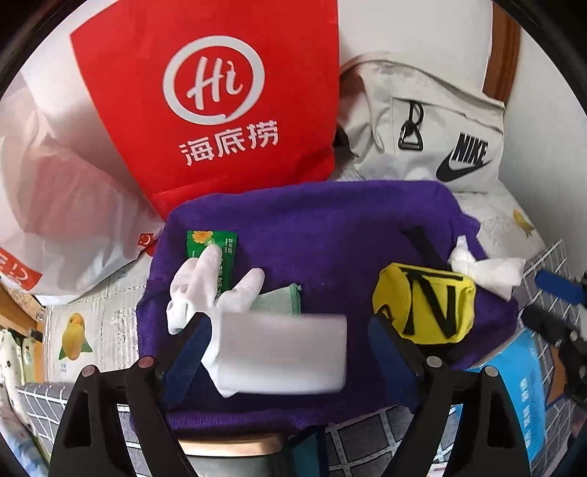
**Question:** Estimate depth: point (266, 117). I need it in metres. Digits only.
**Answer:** 0.178

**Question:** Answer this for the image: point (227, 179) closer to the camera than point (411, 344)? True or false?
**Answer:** false

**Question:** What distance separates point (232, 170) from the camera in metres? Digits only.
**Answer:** 0.219

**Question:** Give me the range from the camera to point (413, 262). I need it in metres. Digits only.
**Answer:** 0.211

